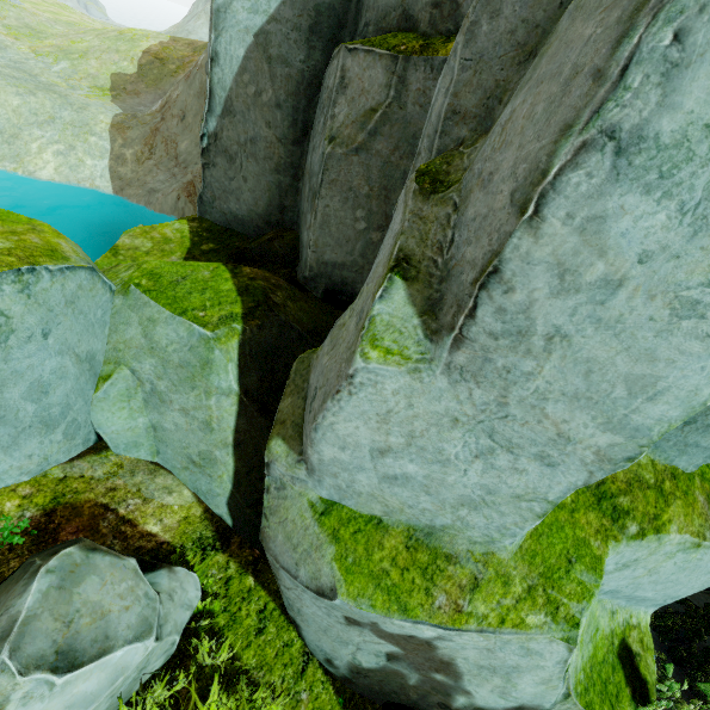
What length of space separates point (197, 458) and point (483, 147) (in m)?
4.41

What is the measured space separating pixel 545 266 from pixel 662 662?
6.54 m

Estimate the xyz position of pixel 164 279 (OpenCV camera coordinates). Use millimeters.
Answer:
(-2342, -919, 4785)

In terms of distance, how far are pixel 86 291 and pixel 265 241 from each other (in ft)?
12.6

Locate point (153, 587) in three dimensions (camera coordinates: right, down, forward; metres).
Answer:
(-1.65, 1.92, 3.14)

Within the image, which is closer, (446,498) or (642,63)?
(642,63)

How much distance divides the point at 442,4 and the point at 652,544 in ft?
21.4

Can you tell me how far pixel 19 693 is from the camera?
2203 millimetres

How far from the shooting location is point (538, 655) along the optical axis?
9.72 ft

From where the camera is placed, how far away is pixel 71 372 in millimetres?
4181

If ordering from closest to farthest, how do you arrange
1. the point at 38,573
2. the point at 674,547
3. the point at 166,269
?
the point at 38,573 → the point at 674,547 → the point at 166,269

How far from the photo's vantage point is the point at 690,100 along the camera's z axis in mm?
1523

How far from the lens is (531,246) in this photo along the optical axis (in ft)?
6.34

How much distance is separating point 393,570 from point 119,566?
6.99 feet

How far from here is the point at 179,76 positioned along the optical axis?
3209 cm

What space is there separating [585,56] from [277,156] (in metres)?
6.32

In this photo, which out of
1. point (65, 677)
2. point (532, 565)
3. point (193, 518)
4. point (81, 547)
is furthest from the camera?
point (193, 518)

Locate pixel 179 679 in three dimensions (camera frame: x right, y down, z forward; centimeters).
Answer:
(-136, 253, 296)

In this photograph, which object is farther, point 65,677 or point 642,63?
point 65,677

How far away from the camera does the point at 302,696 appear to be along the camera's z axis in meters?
3.58

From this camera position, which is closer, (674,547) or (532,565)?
(532,565)

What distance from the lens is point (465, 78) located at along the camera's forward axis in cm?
266

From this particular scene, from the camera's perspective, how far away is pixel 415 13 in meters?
5.12
